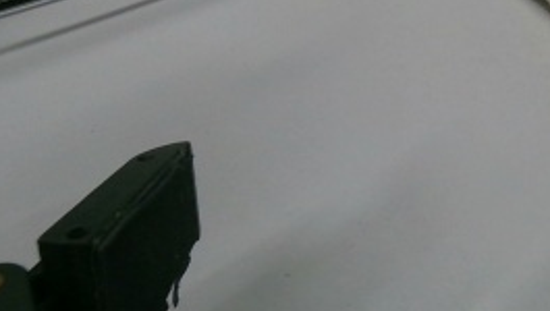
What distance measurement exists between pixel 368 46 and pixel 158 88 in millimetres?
86

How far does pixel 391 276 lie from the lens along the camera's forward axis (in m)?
0.132

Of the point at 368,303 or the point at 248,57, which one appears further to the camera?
the point at 248,57

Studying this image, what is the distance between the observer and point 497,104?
169 mm

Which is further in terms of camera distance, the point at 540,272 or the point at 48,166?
the point at 48,166

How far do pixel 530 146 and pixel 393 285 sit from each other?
0.078 m

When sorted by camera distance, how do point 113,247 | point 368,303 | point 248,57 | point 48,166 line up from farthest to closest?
1. point 248,57
2. point 48,166
3. point 368,303
4. point 113,247

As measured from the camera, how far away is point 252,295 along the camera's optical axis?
131 millimetres

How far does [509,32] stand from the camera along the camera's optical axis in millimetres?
192

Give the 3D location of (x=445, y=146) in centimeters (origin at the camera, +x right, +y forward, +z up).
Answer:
(6.2, 15.8, 0.3)

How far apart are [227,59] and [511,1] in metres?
0.141

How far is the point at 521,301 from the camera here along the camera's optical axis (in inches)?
5.01

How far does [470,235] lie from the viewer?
139 mm

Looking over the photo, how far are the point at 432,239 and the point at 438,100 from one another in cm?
5.9

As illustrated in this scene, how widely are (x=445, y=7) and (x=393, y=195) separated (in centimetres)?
10.7

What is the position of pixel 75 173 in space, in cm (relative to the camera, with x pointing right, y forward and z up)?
(-6.3, 15.4, -0.5)

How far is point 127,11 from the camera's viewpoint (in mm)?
197

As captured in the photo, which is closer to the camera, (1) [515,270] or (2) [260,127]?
(1) [515,270]

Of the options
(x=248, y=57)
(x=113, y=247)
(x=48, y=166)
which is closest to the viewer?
(x=113, y=247)

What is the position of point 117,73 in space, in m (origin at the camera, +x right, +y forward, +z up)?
(-0.059, 0.177, 0.031)

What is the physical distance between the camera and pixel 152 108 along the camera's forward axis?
168 millimetres

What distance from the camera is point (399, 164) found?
0.154 meters

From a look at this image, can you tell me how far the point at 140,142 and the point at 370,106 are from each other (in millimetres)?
83
